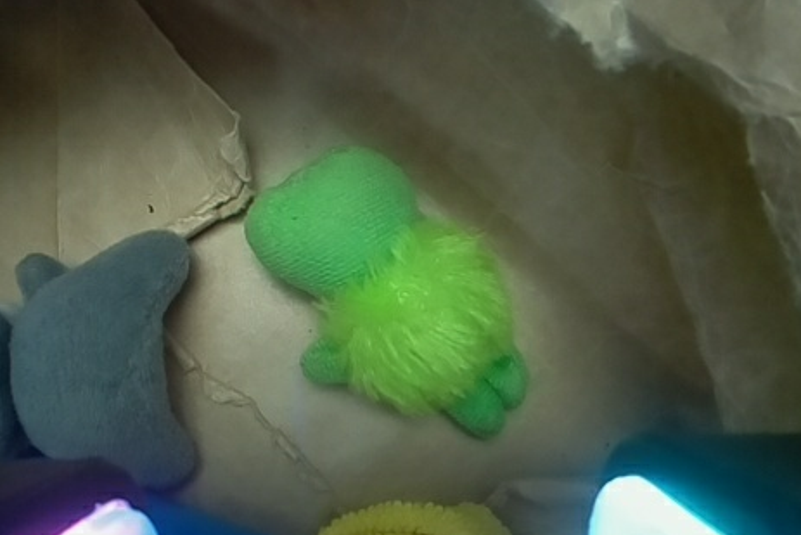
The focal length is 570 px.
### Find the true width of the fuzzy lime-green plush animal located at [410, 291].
0.041 m or so.

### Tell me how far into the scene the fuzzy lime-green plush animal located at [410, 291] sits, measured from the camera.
About 0.118 m from the camera.

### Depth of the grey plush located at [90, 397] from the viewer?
Depth: 0.112 m.

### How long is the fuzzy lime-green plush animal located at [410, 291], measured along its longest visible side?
Approximately 0.061 m.

